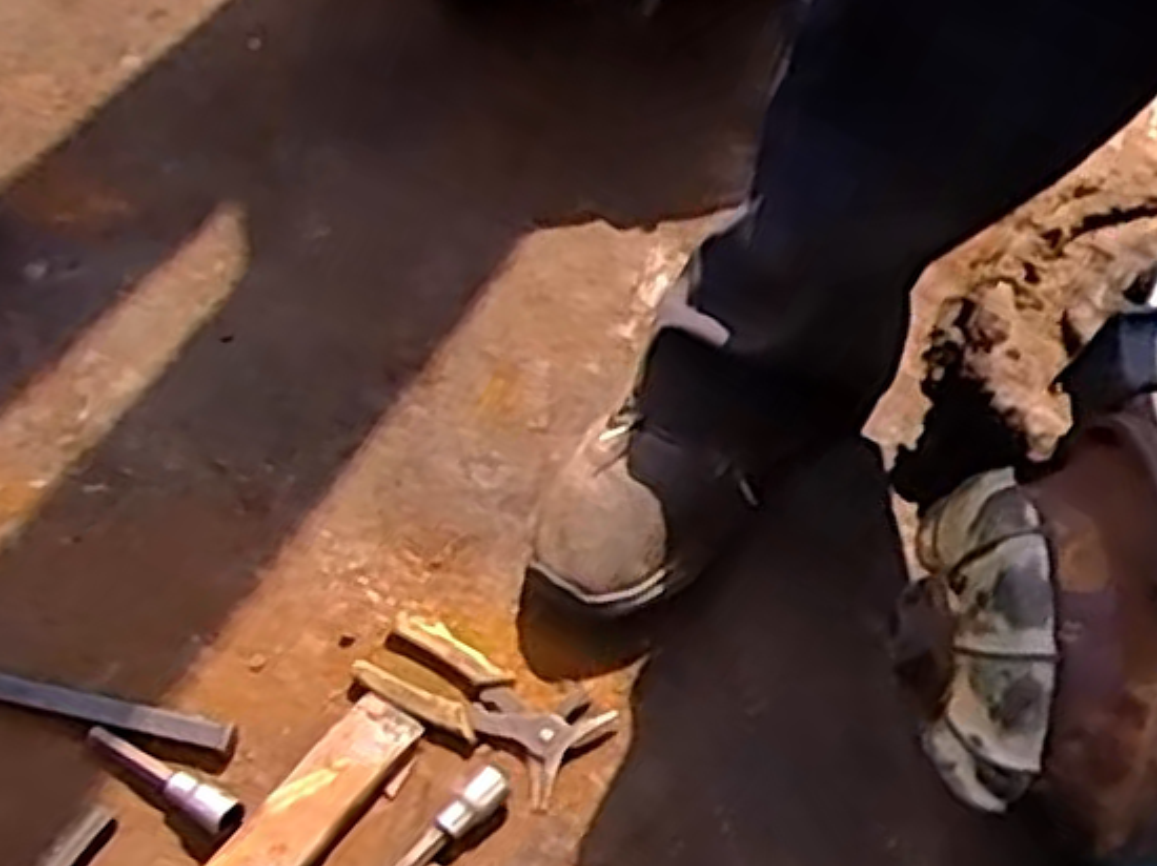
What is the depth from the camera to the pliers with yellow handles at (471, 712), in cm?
72.8
